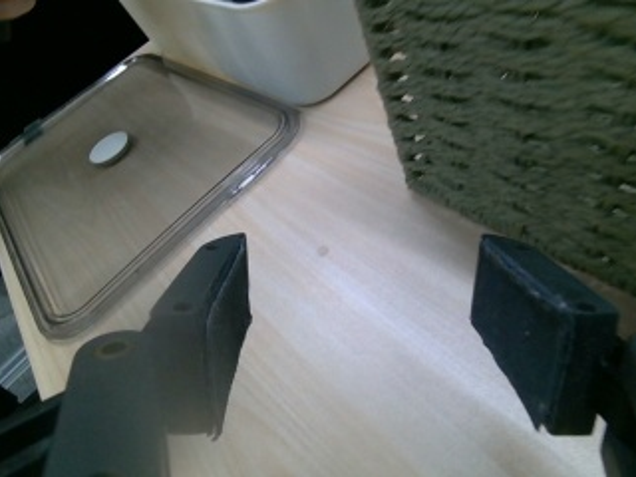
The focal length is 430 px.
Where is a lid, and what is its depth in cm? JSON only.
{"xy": [122, 187], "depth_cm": 31.2}
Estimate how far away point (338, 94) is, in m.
0.286
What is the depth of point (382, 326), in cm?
17.5
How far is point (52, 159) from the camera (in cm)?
38.6
